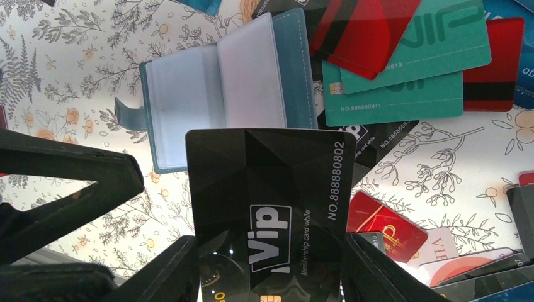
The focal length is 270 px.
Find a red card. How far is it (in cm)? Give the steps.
Pixel: (490, 80)
Edges: (485, 110), (498, 19)
Span in the image = √((498 - 485)² + (110 - 19)²) = 92 px
Physical span ≈ 5.3 cm
Depth = focal length × physical span / span in the image = 270 × 5.3 / 92 = 15.6 cm
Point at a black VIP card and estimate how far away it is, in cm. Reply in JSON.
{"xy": [379, 136], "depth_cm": 18.7}
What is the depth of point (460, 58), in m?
0.163
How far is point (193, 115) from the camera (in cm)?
22.2
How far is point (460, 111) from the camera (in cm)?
16.6
